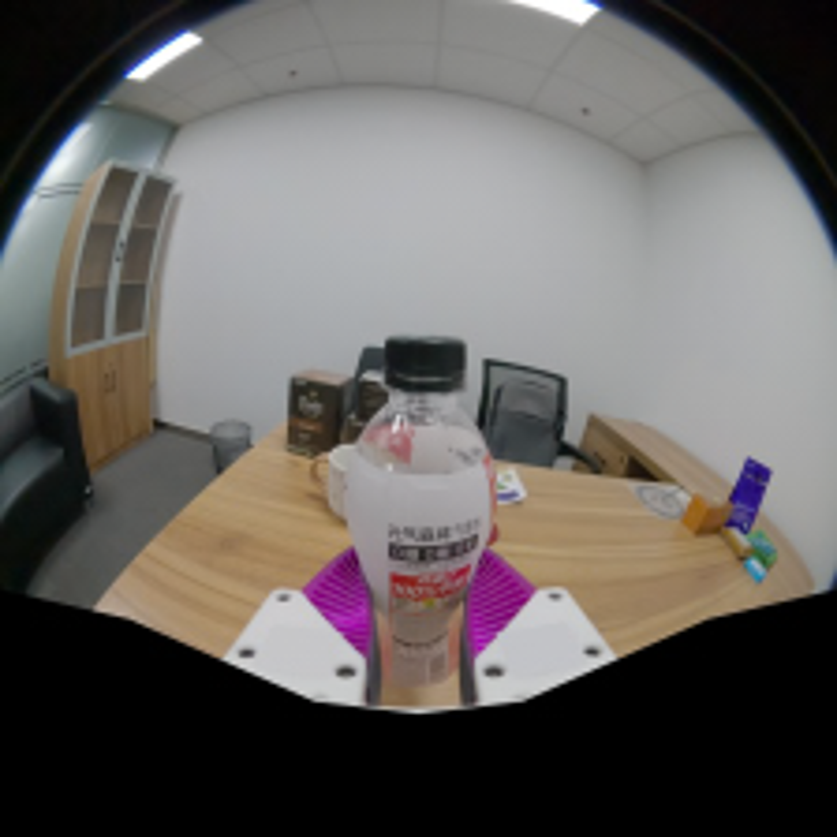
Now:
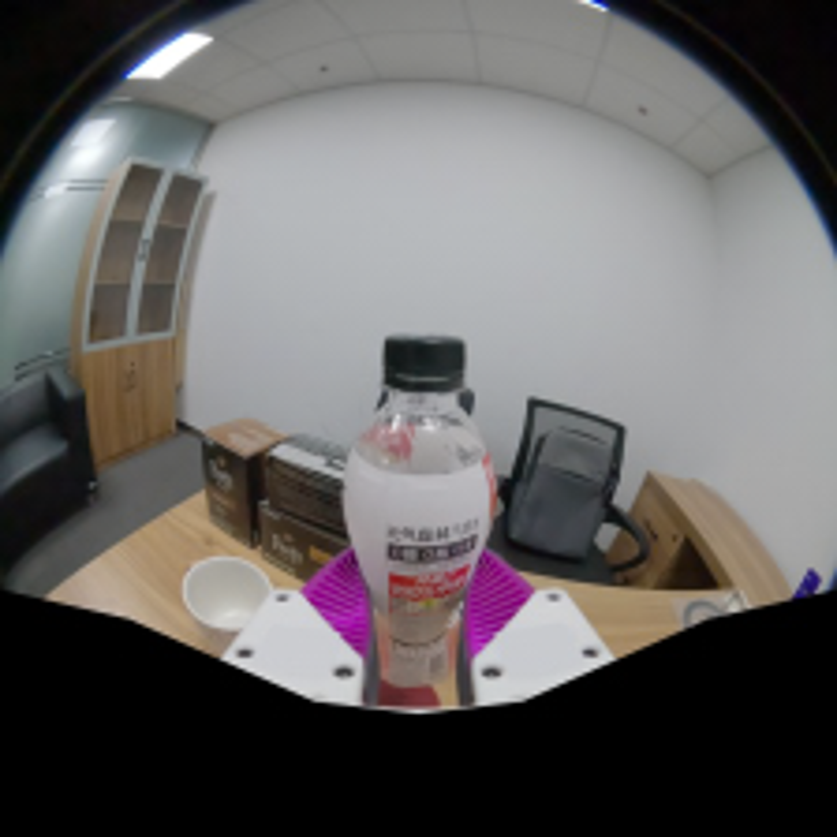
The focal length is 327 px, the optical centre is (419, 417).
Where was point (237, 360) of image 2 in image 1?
[211, 352]
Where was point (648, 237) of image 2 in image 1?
[581, 221]
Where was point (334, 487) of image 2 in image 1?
hidden
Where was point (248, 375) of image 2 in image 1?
[223, 365]
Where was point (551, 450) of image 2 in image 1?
[507, 397]
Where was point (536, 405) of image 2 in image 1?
[490, 365]
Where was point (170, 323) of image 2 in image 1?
[142, 322]
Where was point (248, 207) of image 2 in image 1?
[216, 206]
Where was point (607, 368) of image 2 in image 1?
[546, 332]
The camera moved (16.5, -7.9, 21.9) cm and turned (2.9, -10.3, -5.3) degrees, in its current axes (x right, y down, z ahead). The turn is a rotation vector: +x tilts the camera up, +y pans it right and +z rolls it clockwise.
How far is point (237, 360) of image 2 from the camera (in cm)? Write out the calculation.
Match in image 1: (211, 352)
Lens distortion: too large to triangulate
Estimated depth ≈ 177.6 cm
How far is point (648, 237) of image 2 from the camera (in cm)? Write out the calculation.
Match in image 1: (581, 221)
Lens distortion: too large to triangulate
Estimated depth ≈ 112.2 cm
